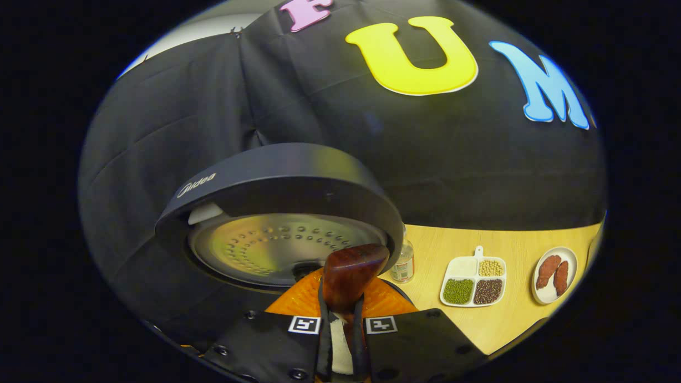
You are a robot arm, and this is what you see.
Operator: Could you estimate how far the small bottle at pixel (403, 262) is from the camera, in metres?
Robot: 0.289 metres
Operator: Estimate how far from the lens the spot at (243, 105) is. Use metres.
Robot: 0.499 metres
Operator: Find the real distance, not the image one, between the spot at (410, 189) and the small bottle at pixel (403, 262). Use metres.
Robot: 0.270 metres
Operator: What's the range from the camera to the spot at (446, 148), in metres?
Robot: 0.381 metres
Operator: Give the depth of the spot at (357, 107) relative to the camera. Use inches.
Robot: 17.3 inches
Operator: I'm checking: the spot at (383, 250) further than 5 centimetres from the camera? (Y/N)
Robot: Y
